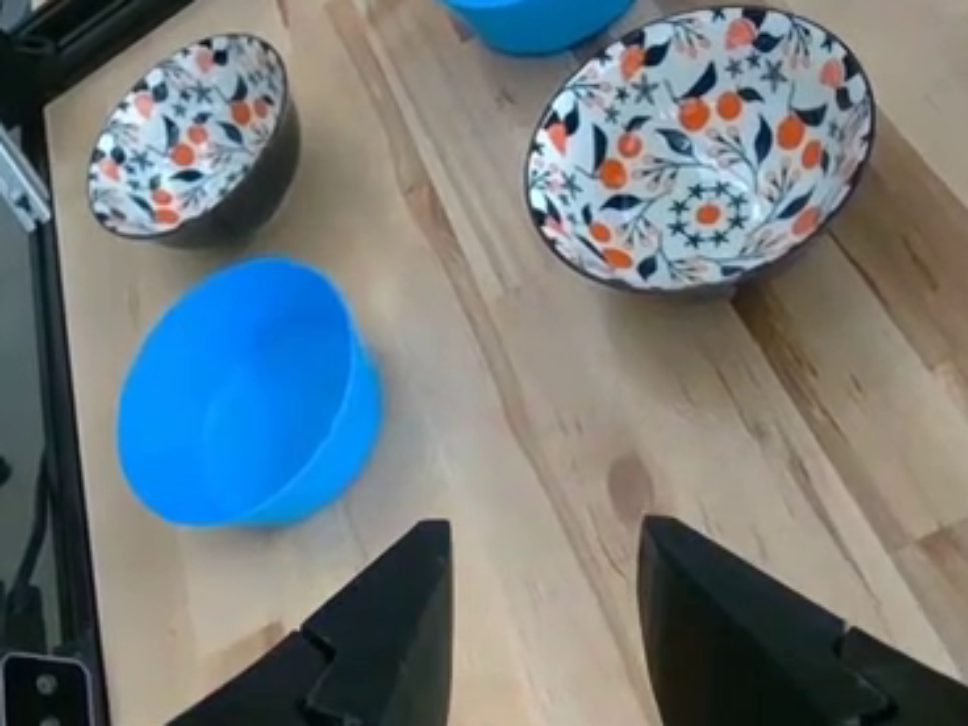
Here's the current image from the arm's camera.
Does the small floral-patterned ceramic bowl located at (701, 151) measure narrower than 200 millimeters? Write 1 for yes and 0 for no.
1
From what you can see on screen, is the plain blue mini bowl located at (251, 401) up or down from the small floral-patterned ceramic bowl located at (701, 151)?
Down
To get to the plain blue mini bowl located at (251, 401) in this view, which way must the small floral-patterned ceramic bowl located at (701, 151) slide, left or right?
Left
